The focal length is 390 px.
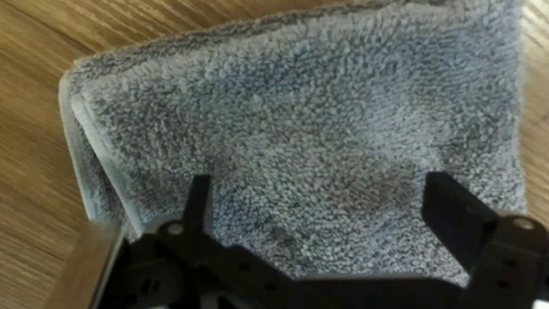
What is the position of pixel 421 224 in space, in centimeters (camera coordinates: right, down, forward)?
(7.0, 3.4, 19.3)

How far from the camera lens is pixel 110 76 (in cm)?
16.2

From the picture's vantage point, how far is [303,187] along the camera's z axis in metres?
0.18

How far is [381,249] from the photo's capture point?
0.20 metres

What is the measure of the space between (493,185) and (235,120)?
0.12 metres

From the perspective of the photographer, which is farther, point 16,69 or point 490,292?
point 16,69

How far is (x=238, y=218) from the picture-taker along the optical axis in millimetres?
186

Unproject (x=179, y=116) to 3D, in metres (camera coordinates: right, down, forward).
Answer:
(-0.042, -0.016, 0.169)

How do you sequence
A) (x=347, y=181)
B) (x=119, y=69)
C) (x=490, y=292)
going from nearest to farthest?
(x=490, y=292) → (x=119, y=69) → (x=347, y=181)

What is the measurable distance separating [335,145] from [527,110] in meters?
0.10

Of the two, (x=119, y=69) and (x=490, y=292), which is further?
(x=119, y=69)

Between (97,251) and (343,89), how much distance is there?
0.12 metres

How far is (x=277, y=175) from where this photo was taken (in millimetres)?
181

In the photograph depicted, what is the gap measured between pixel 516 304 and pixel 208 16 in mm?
156

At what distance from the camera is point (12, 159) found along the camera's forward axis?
193 mm

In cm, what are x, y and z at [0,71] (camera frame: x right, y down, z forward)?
(-13.1, -3.9, 18.1)

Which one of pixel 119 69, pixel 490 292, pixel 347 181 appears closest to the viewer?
pixel 490 292

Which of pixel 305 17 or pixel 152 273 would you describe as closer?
pixel 152 273

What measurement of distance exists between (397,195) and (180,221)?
0.11m

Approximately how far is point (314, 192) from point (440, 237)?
0.06 meters

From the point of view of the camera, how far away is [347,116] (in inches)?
6.88

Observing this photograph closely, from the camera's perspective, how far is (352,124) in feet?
0.58

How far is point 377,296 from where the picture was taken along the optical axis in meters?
0.09
